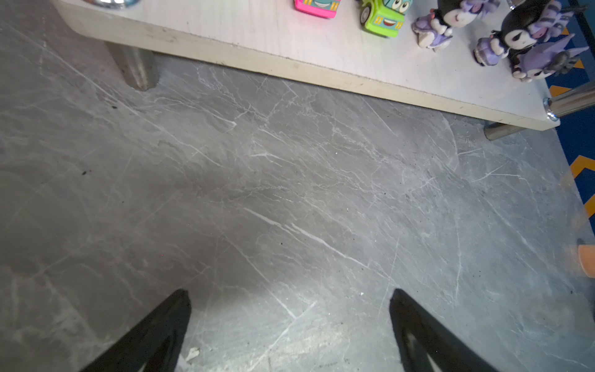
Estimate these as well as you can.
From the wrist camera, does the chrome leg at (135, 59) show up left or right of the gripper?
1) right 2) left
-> 2)
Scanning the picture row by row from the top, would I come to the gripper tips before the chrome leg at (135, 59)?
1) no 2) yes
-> 1)
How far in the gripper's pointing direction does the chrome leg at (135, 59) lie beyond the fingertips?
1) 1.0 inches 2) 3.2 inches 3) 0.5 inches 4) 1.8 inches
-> 2)
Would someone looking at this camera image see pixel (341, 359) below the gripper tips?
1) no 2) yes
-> 2)
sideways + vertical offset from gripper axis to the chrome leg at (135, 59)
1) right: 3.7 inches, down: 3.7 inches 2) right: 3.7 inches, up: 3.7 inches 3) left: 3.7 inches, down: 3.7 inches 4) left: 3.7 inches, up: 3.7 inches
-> 4)
